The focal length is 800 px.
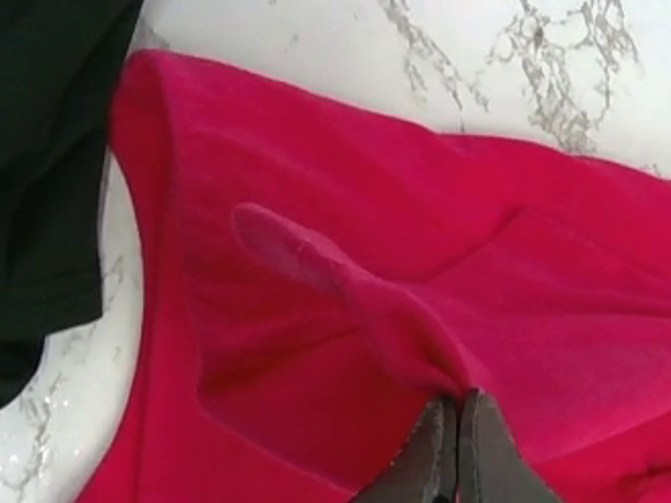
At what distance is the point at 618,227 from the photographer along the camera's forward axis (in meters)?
0.334

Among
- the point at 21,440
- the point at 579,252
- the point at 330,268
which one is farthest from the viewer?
the point at 579,252

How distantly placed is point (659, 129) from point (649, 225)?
0.163ft

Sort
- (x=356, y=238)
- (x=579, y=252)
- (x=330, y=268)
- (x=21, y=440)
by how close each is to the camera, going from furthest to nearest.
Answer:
(x=579, y=252) > (x=356, y=238) > (x=21, y=440) > (x=330, y=268)

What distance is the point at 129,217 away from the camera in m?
0.289

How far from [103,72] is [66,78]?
0.055 feet

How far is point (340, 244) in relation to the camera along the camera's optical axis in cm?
29.7

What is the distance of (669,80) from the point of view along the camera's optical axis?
0.360 m

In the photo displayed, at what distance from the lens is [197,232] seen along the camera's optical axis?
0.286 metres

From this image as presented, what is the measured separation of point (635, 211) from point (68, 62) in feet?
0.736

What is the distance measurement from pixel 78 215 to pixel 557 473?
20.5 cm

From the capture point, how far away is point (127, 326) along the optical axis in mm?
285

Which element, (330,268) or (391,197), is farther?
(391,197)

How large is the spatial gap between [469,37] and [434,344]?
206mm

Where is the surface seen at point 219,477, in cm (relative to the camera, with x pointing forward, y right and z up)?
(28.2, -4.0, -7.8)

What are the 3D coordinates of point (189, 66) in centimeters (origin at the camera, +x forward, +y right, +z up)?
(29.1, -4.9, 6.3)

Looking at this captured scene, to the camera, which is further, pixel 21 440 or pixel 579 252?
pixel 579 252

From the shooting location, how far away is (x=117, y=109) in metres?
0.282

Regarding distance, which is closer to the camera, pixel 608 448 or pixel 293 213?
pixel 293 213

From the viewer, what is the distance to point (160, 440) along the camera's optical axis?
0.912 ft

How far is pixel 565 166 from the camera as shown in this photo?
328 mm

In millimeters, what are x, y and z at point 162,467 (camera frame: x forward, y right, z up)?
(277, -57, -73)

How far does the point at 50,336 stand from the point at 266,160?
92mm
